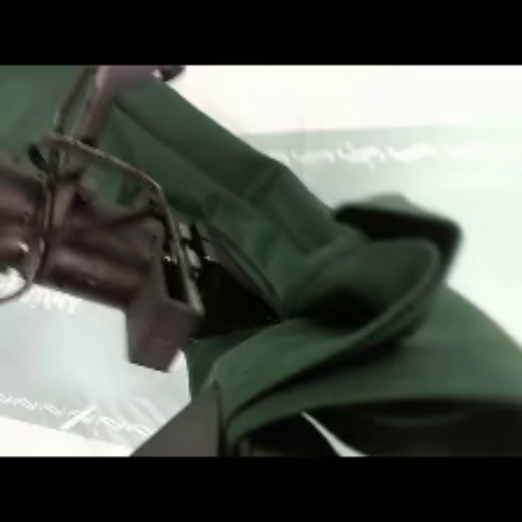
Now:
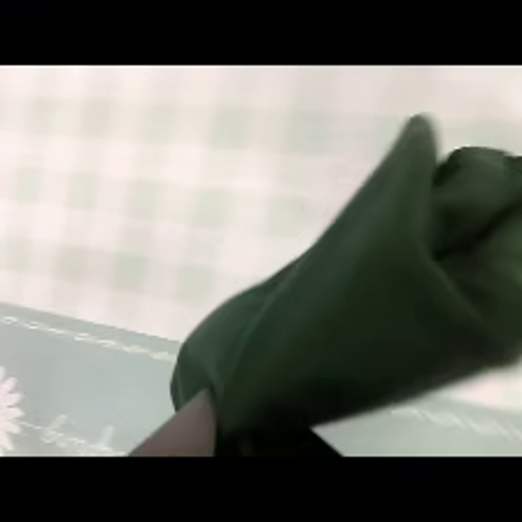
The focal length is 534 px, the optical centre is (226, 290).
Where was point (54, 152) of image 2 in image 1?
out of view
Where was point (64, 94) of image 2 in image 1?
out of view
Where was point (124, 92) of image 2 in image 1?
out of view
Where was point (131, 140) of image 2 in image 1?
out of view
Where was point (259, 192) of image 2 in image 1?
out of view
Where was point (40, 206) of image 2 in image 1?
out of view
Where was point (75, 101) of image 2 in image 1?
out of view
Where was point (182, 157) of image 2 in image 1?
out of view
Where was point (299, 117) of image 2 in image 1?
out of view
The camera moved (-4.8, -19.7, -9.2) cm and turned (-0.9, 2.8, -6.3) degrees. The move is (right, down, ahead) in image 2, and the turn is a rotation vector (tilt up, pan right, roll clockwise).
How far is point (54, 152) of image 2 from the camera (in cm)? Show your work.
In image 1: out of view, so can't triangulate
Depth ≈ 61.4 cm
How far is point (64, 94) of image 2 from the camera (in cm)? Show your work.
In image 1: out of view, so can't triangulate
Depth ≈ 60.5 cm
